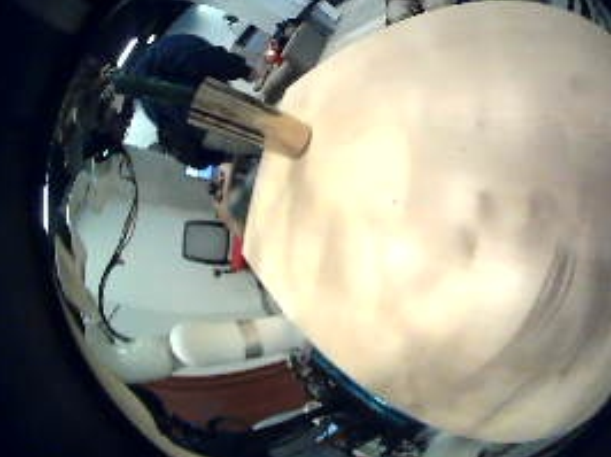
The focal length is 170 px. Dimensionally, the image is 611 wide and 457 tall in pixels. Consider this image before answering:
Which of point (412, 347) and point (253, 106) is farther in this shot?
point (253, 106)

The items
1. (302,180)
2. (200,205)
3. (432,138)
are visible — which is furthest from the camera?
(200,205)

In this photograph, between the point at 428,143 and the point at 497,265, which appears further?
the point at 428,143

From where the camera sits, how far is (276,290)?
466mm

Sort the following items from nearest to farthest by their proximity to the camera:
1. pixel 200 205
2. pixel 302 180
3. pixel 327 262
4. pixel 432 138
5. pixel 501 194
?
pixel 501 194 < pixel 432 138 < pixel 327 262 < pixel 302 180 < pixel 200 205

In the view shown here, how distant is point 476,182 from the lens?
0.116 metres

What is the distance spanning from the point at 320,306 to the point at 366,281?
122mm

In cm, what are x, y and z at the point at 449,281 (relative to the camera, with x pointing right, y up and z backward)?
(14.7, -6.4, -13.9)

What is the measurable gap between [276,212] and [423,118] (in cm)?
42.4

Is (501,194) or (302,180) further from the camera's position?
(302,180)

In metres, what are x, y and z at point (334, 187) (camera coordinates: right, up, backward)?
(0.051, 0.075, -0.307)

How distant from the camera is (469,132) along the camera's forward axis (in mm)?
116

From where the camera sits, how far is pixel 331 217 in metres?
0.305

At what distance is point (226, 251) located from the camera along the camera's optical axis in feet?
6.161

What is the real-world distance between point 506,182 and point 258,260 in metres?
0.633

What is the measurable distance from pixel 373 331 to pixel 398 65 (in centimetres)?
45.6

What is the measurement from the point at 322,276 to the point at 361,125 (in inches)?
11.24

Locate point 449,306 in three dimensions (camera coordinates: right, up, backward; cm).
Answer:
(14.5, -9.3, -13.6)

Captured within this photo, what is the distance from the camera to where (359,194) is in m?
0.255

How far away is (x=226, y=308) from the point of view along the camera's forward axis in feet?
6.042

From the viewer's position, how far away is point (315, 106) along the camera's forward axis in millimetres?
408

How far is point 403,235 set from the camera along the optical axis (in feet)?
0.625

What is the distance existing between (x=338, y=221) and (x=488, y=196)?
22.1cm
